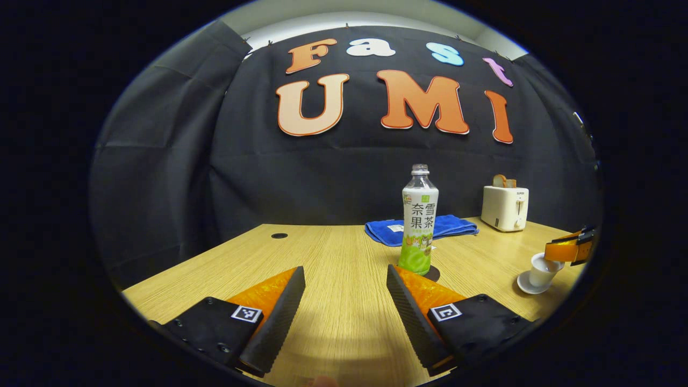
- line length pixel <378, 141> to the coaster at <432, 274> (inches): 19.3
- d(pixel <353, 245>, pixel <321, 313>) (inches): 10.2
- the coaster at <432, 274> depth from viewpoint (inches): 9.8
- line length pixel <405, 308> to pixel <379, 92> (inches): 27.3
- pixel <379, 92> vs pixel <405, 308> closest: pixel <405, 308>
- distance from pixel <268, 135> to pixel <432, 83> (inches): 28.6
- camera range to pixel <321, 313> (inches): 7.0
